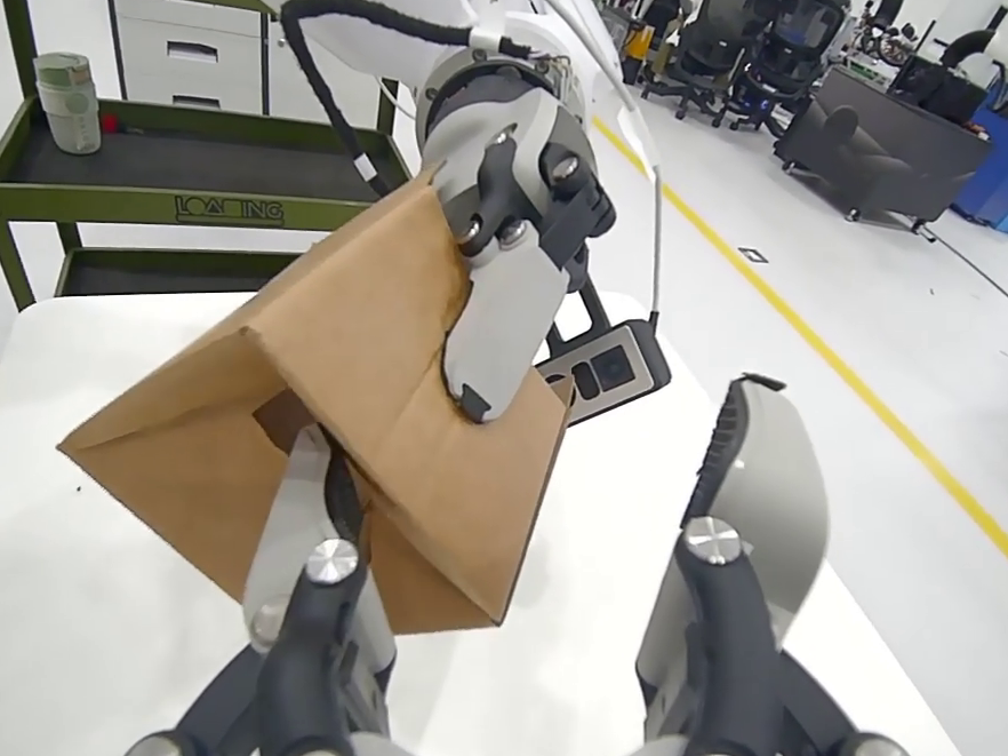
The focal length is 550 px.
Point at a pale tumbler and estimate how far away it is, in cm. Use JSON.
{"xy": [63, 104], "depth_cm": 72.9}
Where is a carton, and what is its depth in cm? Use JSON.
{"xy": [348, 406], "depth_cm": 10.7}
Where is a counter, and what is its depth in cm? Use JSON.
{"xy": [57, 636], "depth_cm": 28.4}
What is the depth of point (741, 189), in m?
3.092
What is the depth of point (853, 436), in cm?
170.5
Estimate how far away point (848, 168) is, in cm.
317.3
